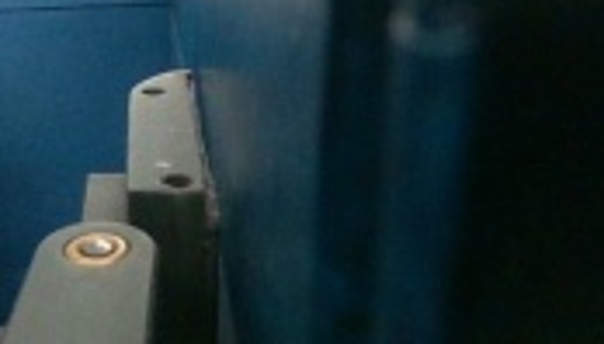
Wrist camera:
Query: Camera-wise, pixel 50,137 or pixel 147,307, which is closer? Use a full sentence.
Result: Comparing pixel 50,137 with pixel 147,307, the nearer to the camera is pixel 147,307.
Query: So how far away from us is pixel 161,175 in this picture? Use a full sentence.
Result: Measured from the camera, pixel 161,175 is 9.6 cm away.
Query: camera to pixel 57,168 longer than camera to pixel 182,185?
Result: yes
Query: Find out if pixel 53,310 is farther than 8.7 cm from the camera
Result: no
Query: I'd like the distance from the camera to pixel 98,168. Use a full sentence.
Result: Looking through the camera, pixel 98,168 is about 23.9 cm away.
